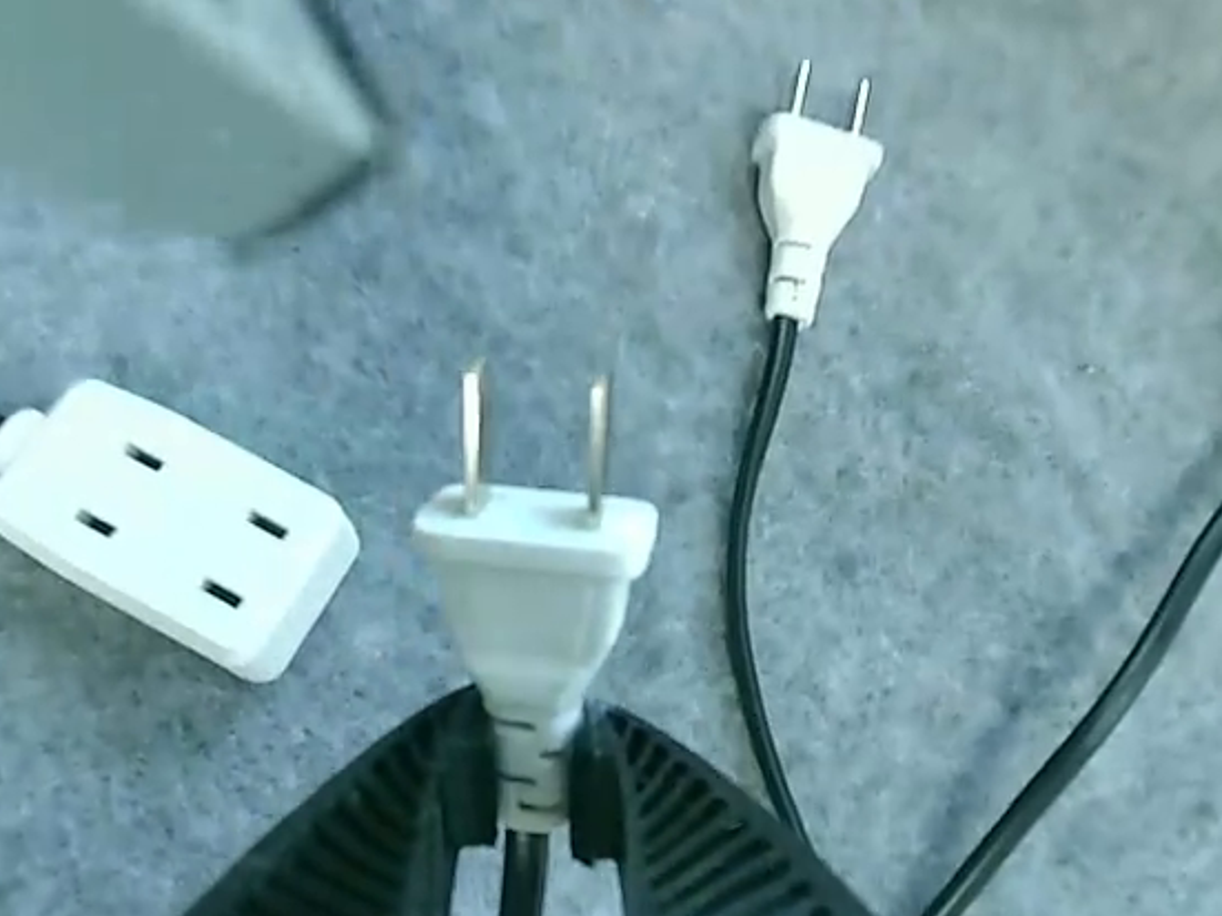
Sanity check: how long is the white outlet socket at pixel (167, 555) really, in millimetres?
Roughly 57 mm.
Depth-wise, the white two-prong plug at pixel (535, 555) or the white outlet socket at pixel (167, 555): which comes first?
The white two-prong plug.
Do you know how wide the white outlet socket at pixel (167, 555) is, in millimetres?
Roughly 29 mm.
